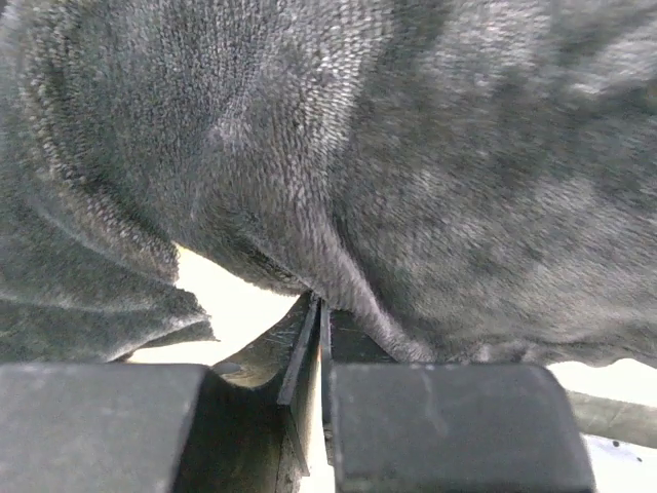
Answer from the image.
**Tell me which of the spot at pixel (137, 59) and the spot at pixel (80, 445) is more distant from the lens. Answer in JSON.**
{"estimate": "spot at pixel (137, 59)"}

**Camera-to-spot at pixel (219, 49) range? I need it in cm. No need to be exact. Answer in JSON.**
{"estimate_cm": 11}

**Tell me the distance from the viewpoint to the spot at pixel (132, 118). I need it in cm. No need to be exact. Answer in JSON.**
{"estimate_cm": 12}

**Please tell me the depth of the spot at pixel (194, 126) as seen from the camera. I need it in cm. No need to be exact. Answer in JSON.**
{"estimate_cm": 11}

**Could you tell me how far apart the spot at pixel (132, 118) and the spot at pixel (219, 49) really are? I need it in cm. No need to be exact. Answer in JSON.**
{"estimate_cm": 3}

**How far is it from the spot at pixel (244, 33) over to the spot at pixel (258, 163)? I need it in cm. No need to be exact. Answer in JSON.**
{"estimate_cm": 3}

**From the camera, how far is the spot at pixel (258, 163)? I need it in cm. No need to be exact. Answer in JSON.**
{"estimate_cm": 11}

